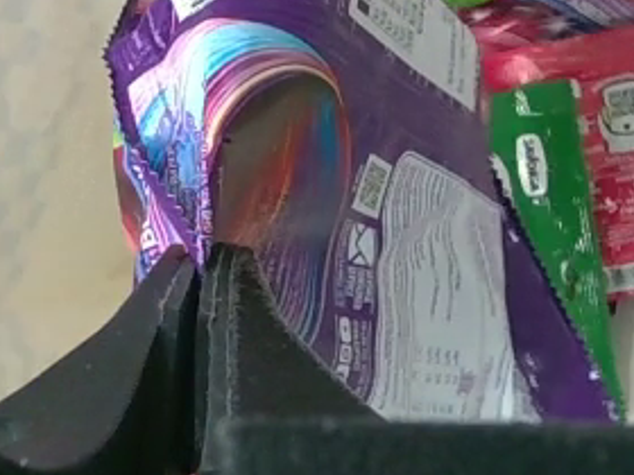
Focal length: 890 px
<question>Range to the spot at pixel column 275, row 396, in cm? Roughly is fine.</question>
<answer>8 cm.</answer>
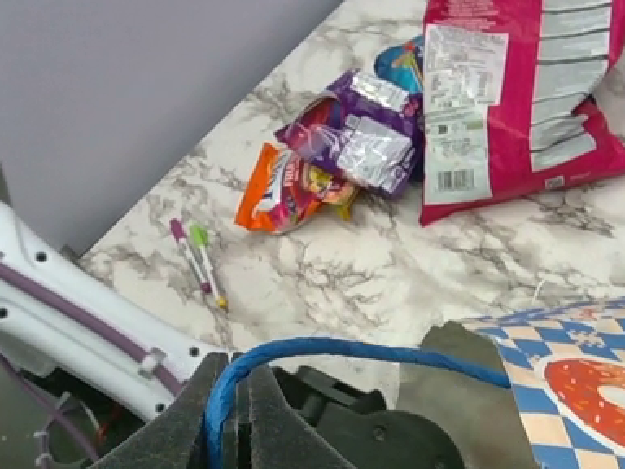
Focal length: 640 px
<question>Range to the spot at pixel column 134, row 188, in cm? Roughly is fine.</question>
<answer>93 cm.</answer>
